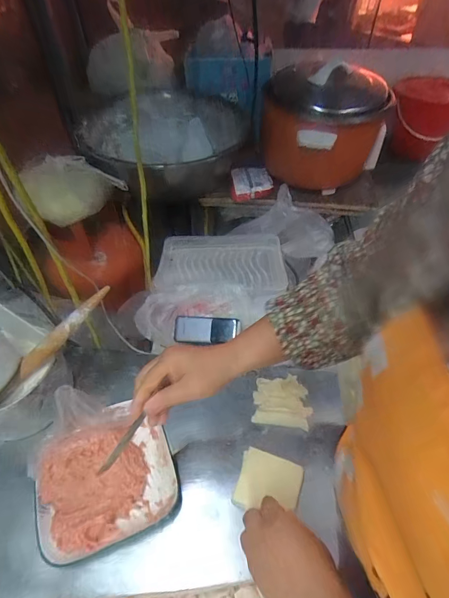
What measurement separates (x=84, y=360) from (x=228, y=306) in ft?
0.971

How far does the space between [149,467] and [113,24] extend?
1.574 meters

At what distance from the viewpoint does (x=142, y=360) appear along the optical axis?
0.623m

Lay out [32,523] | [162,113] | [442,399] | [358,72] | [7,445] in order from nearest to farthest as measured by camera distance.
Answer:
[442,399] < [32,523] < [7,445] < [358,72] < [162,113]

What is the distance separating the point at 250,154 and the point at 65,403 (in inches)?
33.03

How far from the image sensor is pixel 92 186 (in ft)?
2.951

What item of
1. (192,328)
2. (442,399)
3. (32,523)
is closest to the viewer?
(442,399)

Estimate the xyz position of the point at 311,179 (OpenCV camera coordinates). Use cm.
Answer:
(28.8, -39.4, 110.8)

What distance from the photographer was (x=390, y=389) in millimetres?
236

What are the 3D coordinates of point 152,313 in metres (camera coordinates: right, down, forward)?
(-0.151, 0.031, 0.705)

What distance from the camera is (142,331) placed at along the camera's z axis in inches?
27.37

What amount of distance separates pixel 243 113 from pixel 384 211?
972 mm

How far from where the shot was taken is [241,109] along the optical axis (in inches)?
44.85

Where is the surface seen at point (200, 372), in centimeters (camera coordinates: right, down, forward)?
(-2.6, 7.9, 36.3)

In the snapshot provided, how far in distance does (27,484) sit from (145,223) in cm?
48.9

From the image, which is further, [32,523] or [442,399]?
[32,523]

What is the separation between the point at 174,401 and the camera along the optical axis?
1.241 ft

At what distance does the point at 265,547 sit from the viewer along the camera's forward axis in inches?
13.68

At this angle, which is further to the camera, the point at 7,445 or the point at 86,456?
the point at 7,445

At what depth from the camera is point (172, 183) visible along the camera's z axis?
0.903 metres

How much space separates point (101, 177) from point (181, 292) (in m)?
0.413

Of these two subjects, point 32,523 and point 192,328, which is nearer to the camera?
point 32,523

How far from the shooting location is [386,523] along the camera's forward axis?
0.241m
